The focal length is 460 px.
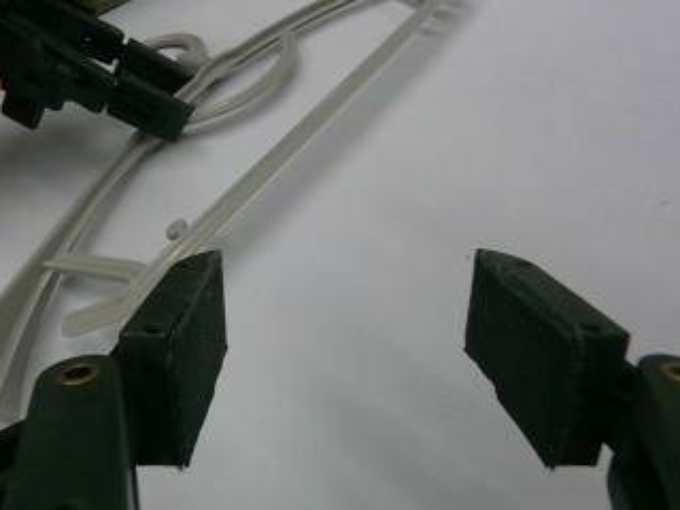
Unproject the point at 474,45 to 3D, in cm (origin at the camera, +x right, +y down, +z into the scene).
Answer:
(8.5, -13.2, 29.7)

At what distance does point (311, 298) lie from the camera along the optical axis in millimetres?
187

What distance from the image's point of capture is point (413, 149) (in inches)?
9.43

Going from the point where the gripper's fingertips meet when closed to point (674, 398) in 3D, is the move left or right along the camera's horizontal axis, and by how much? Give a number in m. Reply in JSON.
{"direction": "right", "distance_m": 0.043}

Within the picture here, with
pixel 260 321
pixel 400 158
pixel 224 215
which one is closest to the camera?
pixel 260 321

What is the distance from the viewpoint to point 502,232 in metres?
0.204

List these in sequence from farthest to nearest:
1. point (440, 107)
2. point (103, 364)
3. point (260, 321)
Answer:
point (440, 107), point (260, 321), point (103, 364)

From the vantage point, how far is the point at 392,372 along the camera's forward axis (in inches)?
6.55

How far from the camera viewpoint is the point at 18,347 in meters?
0.177

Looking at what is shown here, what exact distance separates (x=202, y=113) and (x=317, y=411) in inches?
7.31

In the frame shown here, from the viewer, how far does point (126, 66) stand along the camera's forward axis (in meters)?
0.257

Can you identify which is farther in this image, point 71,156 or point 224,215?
point 71,156

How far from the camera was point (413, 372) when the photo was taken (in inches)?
6.54

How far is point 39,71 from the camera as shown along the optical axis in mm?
209

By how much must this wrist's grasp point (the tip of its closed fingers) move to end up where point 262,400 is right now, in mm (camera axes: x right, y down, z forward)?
(-28, 45, 49)

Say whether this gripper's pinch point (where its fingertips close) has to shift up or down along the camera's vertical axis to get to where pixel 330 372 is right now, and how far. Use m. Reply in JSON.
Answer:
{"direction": "down", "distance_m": 0.036}

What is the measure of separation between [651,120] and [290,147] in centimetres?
18.4

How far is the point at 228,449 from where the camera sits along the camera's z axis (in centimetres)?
15.2

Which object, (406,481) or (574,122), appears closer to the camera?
(406,481)

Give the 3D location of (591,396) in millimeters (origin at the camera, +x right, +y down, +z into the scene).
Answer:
(39, 22, 74)

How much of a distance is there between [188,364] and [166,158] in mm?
200

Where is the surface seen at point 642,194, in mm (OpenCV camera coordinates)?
(133, -27, 213)

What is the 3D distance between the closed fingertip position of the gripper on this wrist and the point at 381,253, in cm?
8.9

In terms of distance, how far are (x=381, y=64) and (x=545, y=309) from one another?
240 millimetres

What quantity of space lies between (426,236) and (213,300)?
131 millimetres
